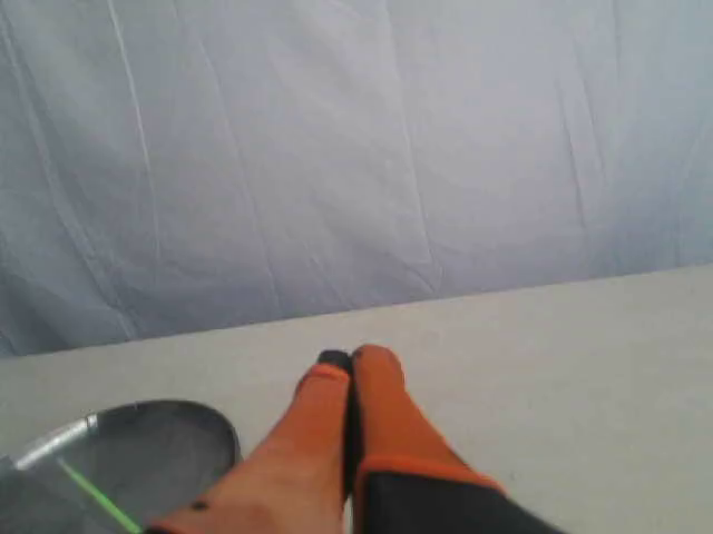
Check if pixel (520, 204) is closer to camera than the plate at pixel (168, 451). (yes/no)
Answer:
No
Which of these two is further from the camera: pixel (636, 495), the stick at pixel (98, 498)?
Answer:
The stick at pixel (98, 498), it's more distant.
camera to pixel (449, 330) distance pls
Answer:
Close to 63.4 cm.
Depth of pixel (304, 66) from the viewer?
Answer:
Estimated at 75.9 cm.
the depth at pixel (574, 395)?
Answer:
The depth is 48.4 cm.
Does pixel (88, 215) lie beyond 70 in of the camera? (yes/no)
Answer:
No
